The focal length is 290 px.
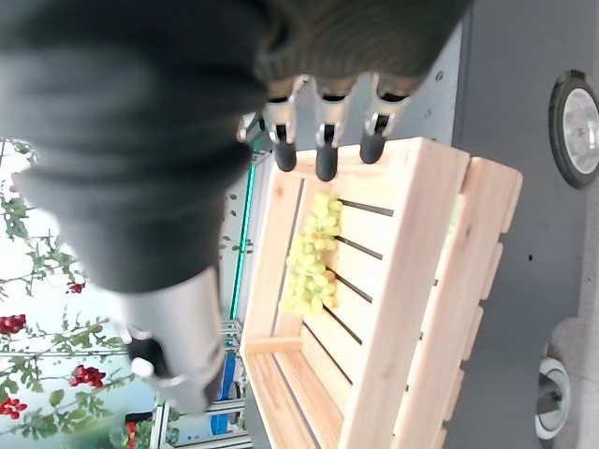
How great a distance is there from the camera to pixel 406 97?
113 mm

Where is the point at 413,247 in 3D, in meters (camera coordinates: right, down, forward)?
(0.089, 0.006, 0.205)

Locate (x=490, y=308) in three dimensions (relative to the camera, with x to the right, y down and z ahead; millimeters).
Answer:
(242, 82, 350)

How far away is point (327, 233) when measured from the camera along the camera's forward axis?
467mm

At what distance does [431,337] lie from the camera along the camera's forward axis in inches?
9.18

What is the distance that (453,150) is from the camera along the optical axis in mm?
198

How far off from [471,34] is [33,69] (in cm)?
42.7

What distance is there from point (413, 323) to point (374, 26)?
20.7cm

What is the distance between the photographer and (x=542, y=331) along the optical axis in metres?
0.395

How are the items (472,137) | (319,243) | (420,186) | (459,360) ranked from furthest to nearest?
(319,243) → (472,137) → (459,360) → (420,186)

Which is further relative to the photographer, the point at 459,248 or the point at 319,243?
the point at 319,243

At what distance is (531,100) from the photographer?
1.228ft

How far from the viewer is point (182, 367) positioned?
81mm

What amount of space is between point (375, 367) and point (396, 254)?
8.6 centimetres

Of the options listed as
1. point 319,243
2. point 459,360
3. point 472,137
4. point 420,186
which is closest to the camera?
point 420,186

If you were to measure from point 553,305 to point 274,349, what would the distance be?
417 millimetres

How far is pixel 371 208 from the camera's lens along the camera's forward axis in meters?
0.402

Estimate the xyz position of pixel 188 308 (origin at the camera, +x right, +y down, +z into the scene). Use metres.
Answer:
(-0.024, 0.017, 0.073)

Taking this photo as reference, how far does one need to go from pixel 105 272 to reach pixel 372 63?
0.264ft

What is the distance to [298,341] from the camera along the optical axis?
0.532m

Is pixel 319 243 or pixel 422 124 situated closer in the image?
pixel 422 124

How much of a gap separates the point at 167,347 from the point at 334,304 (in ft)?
1.309

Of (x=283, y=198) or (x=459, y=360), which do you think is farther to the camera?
(x=283, y=198)
